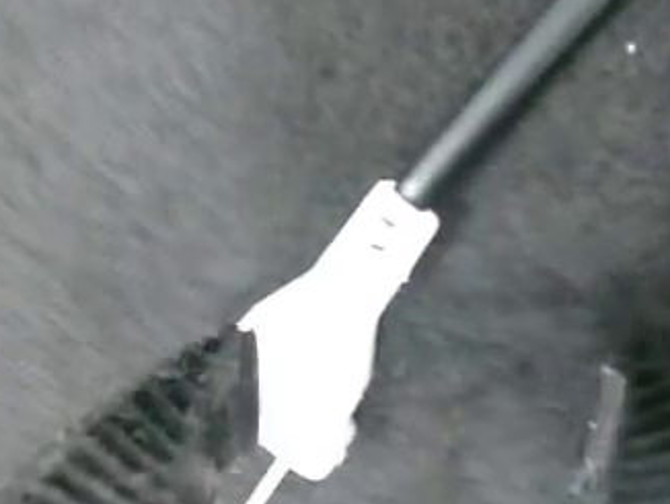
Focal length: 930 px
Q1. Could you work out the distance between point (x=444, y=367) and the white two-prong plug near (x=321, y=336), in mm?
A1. As the crow flies, point (x=444, y=367) to the white two-prong plug near (x=321, y=336) is 18 mm.

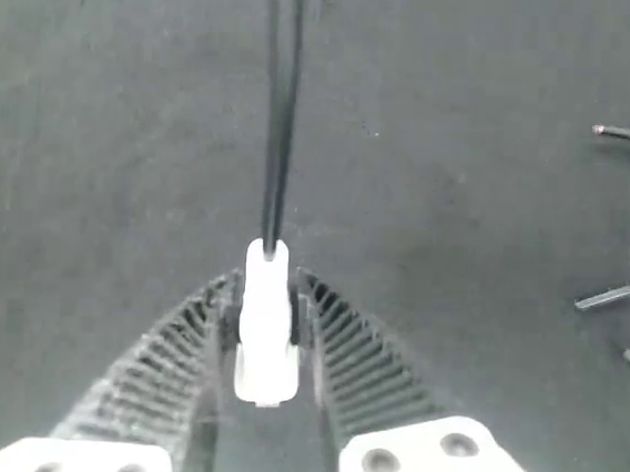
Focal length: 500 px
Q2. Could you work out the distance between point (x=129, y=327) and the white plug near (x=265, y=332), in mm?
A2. As the crow flies, point (x=129, y=327) to the white plug near (x=265, y=332) is 114 mm.

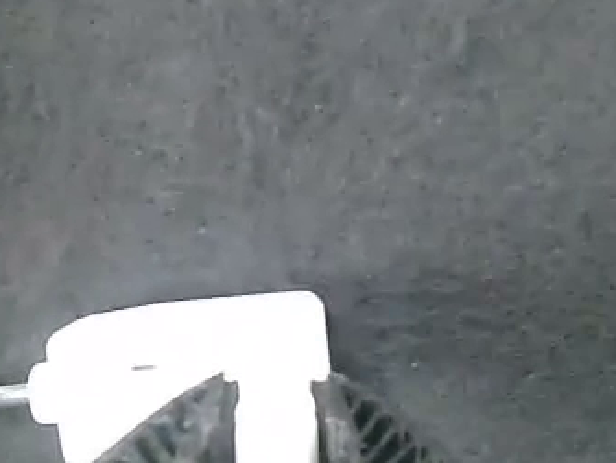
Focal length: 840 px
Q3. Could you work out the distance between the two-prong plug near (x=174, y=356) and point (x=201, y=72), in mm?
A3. As the crow flies, the two-prong plug near (x=174, y=356) to point (x=201, y=72) is 54 mm.

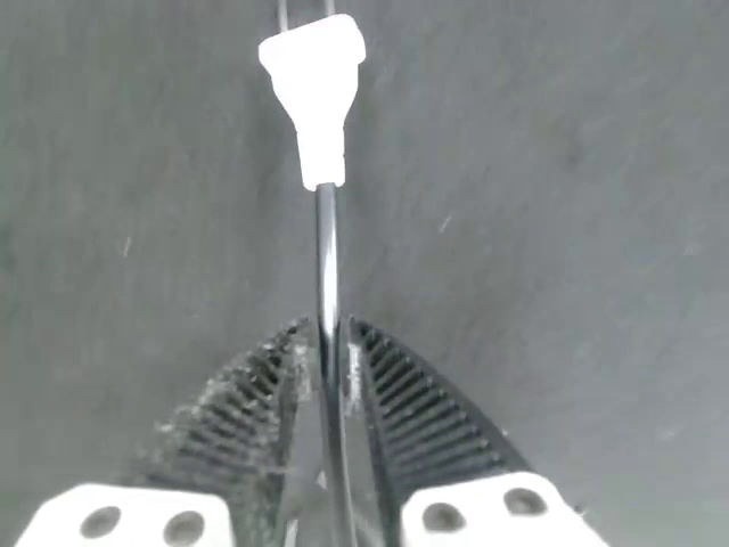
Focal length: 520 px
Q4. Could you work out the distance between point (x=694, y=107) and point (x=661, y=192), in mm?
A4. As the crow flies, point (x=694, y=107) to point (x=661, y=192) is 32 mm.

